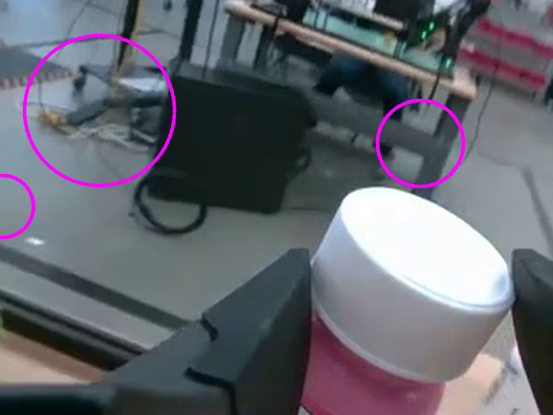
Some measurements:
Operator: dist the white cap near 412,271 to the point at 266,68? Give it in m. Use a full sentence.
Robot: A straight line from the white cap near 412,271 to the point at 266,68 would be 2.90 m long.
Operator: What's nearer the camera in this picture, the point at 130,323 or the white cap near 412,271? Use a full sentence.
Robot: Depth-wise, of the point at 130,323 and the white cap near 412,271, the nearer is the white cap near 412,271.
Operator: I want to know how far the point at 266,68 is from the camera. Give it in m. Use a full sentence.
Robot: Looking through the camera, the point at 266,68 is about 2.90 m away.
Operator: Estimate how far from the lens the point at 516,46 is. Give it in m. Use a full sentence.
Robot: The distance from the camera to the point at 516,46 is 4.57 m.
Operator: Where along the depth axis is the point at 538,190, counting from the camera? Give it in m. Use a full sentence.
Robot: From the lens, the point at 538,190 is about 3.77 m away.
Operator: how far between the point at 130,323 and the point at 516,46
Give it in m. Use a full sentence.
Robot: Taking depth into account, the point at 130,323 and the point at 516,46 are 4.23 m apart.
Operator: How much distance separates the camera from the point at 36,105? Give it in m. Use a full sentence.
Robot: The estimated depth of the point at 36,105 from the camera is 2.94 m.
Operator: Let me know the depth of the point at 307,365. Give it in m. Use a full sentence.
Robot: In this image, the depth of the point at 307,365 is roughly 0.10 m.
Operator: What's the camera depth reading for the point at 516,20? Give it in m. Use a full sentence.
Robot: The distance between the lens and the point at 516,20 is 4.50 m.
